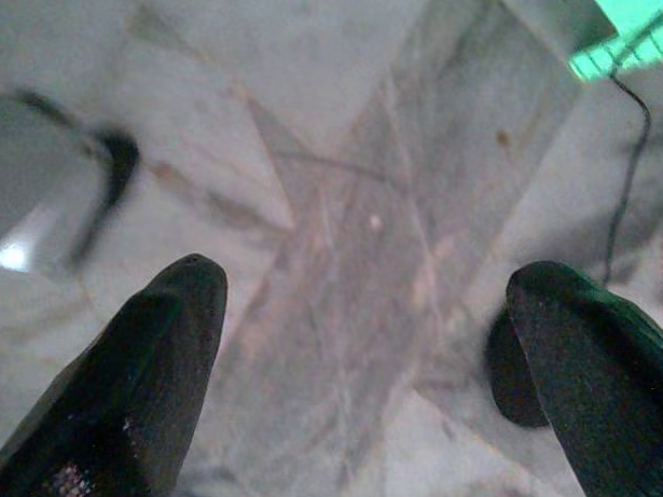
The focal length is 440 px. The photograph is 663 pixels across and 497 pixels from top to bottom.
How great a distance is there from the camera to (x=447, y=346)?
74.5 centimetres

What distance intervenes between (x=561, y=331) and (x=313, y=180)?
573mm

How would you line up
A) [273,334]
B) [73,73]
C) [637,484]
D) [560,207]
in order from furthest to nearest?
[560,207] → [273,334] → [73,73] → [637,484]

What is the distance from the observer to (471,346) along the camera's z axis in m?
0.759

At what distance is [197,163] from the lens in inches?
23.28

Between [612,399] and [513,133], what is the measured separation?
72.3 centimetres

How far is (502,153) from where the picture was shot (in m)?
0.710

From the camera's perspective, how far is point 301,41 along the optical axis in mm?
599

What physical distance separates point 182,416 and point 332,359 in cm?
63.3

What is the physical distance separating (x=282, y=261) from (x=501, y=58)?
0.464 meters

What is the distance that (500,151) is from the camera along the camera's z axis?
2.323 ft

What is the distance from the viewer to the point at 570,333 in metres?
0.076

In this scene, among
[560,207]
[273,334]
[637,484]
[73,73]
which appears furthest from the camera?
[560,207]

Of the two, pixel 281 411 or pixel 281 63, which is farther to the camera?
pixel 281 411

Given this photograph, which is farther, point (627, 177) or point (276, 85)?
point (627, 177)

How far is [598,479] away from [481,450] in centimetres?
83.6

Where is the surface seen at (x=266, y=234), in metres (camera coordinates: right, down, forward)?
(-0.093, -0.020, 0.632)

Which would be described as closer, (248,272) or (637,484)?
(637,484)

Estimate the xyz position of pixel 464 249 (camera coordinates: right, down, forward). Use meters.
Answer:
(0.218, 0.002, 0.721)

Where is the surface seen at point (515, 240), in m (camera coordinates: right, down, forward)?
(0.315, -0.013, 0.746)

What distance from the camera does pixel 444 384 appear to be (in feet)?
2.484

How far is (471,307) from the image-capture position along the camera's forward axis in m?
0.745

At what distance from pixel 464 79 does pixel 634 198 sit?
0.413 meters
